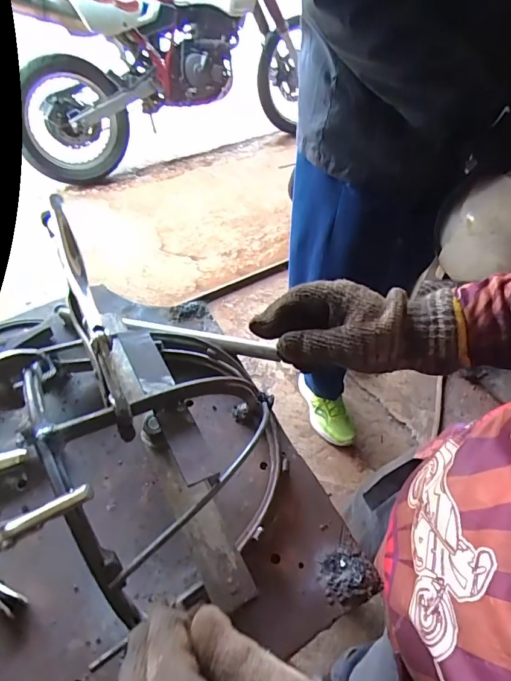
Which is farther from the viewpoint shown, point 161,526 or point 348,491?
point 348,491

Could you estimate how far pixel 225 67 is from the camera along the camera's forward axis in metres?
2.38

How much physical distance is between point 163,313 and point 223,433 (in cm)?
16.6

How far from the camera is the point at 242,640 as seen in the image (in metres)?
0.23

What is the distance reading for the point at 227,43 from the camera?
2.30 m

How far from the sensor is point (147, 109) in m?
2.38

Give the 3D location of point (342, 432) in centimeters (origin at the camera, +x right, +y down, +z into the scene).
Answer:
(26.1, 27.4, 129.2)

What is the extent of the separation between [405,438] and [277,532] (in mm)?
1116

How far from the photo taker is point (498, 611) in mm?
212

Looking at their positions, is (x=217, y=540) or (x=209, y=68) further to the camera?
(x=209, y=68)

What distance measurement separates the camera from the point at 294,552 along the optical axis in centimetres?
35.9

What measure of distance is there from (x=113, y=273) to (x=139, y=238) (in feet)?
0.94

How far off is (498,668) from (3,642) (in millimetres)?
323

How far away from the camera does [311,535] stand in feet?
1.20

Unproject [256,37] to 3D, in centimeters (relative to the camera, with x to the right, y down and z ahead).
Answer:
(0.3, -166.9, 238.0)

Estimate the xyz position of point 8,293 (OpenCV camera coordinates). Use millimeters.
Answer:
(-1147, -217, 2008)

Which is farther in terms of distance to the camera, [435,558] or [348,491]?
[348,491]

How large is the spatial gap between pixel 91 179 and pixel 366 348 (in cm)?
255.1

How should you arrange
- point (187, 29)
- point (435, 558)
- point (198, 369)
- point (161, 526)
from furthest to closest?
1. point (187, 29)
2. point (198, 369)
3. point (161, 526)
4. point (435, 558)

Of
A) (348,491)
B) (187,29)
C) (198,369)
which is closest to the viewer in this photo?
(198,369)

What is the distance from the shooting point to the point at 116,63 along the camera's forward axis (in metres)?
2.15

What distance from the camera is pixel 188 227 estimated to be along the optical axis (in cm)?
203.1

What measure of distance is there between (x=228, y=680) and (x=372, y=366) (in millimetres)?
243
